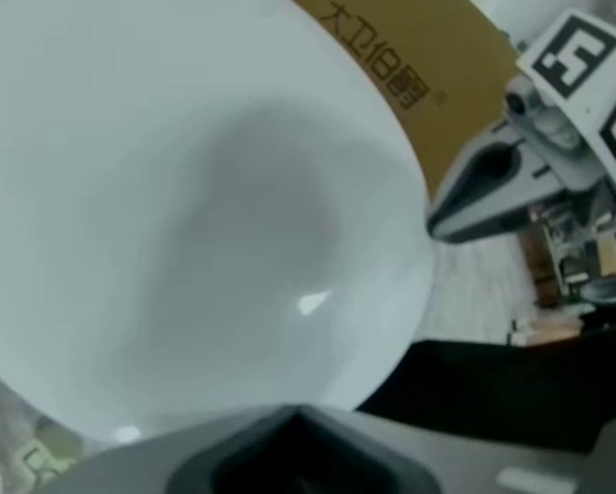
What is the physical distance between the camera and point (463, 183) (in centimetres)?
16.8

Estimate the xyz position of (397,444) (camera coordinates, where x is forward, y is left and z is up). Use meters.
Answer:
(0.055, -0.030, -0.062)

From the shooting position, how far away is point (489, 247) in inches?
61.47

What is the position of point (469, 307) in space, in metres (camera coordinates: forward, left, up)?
(1.141, -0.925, -0.308)

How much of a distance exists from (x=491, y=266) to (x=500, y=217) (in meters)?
1.83

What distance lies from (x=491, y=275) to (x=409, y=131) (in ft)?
4.86

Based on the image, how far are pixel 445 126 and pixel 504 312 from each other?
171.0 centimetres

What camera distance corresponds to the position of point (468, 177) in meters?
0.17

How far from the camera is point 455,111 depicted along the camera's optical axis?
43.1 cm

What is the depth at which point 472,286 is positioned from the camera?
122.3 centimetres

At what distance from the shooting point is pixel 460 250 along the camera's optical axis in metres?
1.25

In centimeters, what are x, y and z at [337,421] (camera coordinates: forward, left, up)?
(7.9, -1.4, -7.2)

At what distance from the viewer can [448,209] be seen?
0.17m

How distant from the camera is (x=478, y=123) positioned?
411mm

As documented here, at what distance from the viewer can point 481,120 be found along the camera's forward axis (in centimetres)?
40.3
